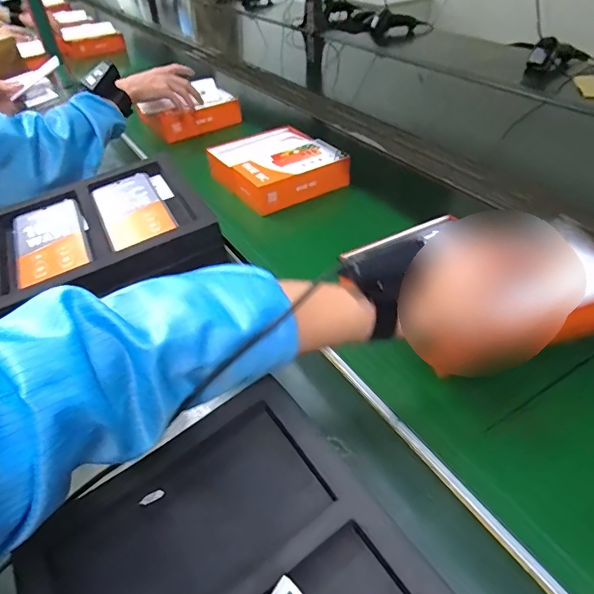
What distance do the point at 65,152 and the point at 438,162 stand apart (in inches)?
27.77

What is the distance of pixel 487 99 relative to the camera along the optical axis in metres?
1.364

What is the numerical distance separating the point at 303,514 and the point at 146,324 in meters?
0.170

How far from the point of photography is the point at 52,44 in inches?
53.18

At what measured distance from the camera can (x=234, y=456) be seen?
356mm

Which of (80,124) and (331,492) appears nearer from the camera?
(331,492)

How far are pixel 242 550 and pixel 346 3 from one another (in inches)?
80.50

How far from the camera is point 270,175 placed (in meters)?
0.741

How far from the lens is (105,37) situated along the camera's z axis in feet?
5.502

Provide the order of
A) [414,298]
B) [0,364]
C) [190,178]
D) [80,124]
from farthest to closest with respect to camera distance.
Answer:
1. [190,178]
2. [80,124]
3. [414,298]
4. [0,364]

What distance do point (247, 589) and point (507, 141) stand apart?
143.1cm

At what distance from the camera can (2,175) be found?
72.6 cm

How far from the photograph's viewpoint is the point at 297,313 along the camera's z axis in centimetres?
34.1

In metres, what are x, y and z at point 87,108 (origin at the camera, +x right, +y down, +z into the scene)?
(-0.374, -0.338, 0.798)

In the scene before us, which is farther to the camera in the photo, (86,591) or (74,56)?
(74,56)

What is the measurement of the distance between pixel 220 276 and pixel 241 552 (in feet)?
0.637

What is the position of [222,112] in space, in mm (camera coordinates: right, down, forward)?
(-169, -419, 1012)

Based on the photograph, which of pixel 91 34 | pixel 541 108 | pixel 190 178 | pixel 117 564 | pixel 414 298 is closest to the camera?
pixel 117 564

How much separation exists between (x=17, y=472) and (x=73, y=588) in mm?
120

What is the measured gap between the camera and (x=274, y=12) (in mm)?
2352

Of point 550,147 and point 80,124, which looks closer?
point 80,124

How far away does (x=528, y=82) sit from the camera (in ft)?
4.379

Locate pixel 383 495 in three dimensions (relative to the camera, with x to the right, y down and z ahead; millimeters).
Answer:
(79, 180, 406)
